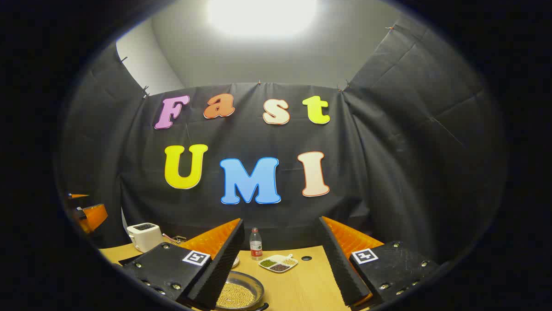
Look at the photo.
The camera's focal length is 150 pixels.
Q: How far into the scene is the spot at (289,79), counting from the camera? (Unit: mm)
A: 2363 millimetres or so.
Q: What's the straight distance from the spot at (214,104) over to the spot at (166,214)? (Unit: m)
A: It's about 0.954 metres.
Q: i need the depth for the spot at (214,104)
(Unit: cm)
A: Estimated at 98.3 centimetres.
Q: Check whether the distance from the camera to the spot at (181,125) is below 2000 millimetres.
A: Yes
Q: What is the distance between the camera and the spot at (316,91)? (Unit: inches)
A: 42.8 inches from the camera.
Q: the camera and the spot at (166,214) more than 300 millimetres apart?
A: Yes
